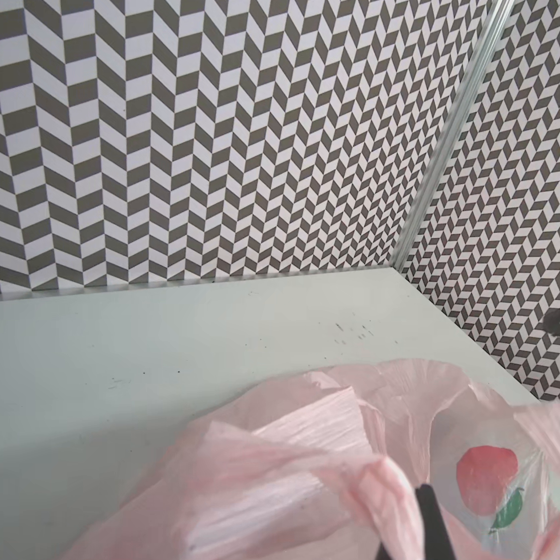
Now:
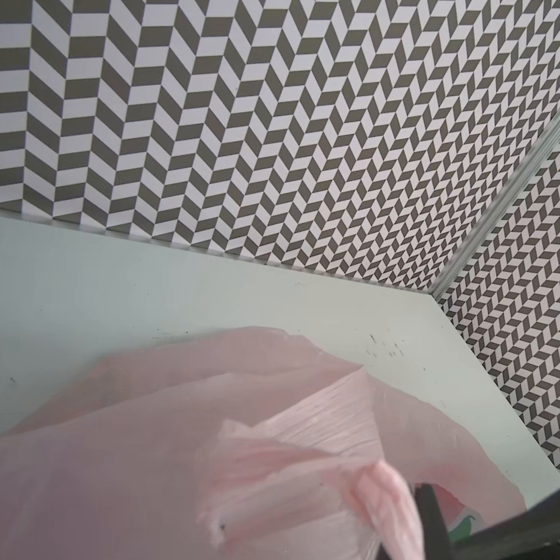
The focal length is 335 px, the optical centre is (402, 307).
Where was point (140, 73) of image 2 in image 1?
[8, 119]
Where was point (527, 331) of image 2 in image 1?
[490, 279]
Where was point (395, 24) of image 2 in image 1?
[279, 0]
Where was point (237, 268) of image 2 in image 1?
[184, 295]
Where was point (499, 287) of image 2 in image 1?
[455, 243]
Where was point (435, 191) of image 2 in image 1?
[371, 164]
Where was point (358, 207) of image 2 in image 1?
[296, 200]
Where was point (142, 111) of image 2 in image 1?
[26, 160]
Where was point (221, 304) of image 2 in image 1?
[175, 336]
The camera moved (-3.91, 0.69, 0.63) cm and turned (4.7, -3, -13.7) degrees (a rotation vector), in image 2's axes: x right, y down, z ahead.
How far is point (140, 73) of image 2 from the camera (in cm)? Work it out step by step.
Match in image 1: (8, 119)
Lens distortion: small, but non-square pixels can throw off triangulation
Depth by eye ≈ 37.1 cm
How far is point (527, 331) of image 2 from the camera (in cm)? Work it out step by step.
Match in image 1: (490, 279)
Lens distortion: small
With the camera's turn undone = (490, 279) rotated by (-4.7, 3, 13.7) degrees = (510, 330)
Parallax in x = 510 - 527 = -17 px
Pixels from centre = 510 - 402 = 108 px
Depth = (focal length * move right - pixels from centre * move ahead) / parallax = (335 * (-3.91) - 108 * 0.63) / (-17) = (-1309.85 - 68.04) / (-17) = -1377.89 / (-17) = 81.1 cm
